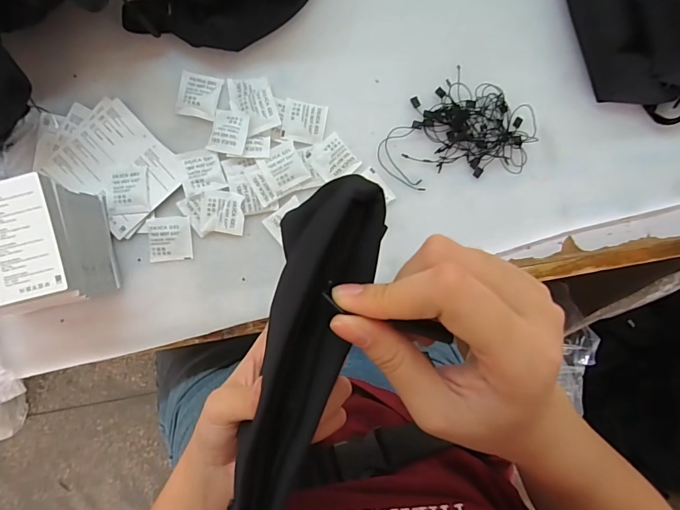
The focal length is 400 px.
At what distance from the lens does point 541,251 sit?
0.41 meters

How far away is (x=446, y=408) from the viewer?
159 millimetres

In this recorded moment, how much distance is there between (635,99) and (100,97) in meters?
0.53

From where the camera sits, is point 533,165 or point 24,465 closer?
point 533,165

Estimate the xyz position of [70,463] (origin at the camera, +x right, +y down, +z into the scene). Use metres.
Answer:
(-0.730, 0.565, 1.087)

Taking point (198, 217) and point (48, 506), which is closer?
point (198, 217)

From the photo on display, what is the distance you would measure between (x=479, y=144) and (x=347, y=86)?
14.4 centimetres

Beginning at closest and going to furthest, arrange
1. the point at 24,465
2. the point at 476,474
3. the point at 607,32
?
the point at 476,474 → the point at 607,32 → the point at 24,465

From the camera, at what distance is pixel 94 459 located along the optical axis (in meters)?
1.10

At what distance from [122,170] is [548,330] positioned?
381mm

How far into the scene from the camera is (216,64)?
1.278ft

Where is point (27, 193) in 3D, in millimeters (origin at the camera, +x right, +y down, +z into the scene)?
(-232, -46, 297)

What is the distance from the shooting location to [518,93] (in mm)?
400

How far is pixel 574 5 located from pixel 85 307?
55.8cm

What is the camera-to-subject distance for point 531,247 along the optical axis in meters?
0.41

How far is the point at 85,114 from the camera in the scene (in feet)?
1.24

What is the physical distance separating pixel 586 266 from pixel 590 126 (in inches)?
5.61

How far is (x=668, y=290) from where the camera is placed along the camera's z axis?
0.57 meters

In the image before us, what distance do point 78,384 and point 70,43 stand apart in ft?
3.31

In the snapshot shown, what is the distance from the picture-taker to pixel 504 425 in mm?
155

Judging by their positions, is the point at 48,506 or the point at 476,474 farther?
the point at 48,506

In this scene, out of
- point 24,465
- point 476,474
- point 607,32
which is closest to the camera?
point 476,474

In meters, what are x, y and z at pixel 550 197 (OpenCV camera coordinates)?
(0.214, -0.059, 0.407)
